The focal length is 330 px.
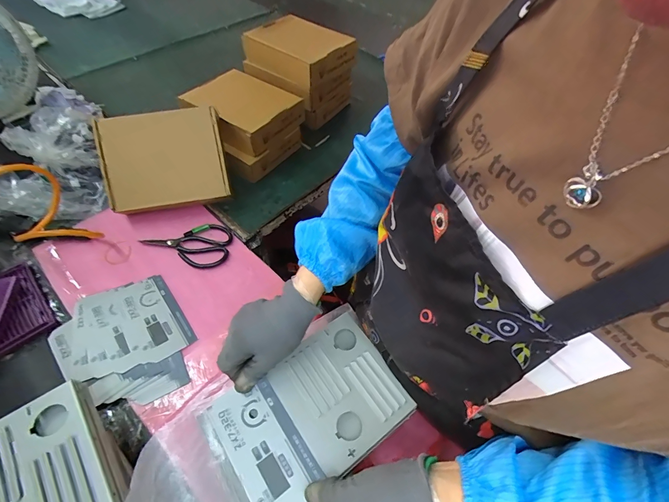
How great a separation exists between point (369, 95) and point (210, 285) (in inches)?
30.64

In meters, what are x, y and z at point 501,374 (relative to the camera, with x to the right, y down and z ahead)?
(0.107, 0.079, 0.212)

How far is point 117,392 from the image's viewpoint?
0.47 metres

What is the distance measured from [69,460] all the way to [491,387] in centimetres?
40.7

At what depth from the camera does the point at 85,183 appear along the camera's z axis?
0.67 m

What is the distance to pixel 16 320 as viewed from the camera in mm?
530

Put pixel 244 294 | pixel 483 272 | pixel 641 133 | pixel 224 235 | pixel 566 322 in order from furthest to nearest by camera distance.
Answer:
pixel 224 235, pixel 244 294, pixel 483 272, pixel 566 322, pixel 641 133

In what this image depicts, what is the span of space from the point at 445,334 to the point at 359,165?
0.783 feet

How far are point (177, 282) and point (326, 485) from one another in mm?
410

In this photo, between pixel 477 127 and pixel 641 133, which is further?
pixel 477 127

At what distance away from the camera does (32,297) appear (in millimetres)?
552

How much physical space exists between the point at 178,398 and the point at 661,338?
0.52 meters

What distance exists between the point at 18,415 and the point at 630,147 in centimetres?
55.0

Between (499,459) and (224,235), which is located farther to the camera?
(224,235)

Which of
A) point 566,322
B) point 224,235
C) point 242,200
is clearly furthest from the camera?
point 242,200

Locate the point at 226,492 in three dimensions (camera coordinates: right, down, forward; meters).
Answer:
(-0.118, 0.264, 0.361)

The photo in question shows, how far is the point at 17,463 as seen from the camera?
32.8 cm

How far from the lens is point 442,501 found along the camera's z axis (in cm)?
28.6

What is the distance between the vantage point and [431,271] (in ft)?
0.82

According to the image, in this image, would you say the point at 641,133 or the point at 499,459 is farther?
the point at 499,459

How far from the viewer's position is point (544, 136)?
16.1 centimetres

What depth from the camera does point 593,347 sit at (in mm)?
168

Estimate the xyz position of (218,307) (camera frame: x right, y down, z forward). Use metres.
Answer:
(-0.195, 0.095, 0.556)
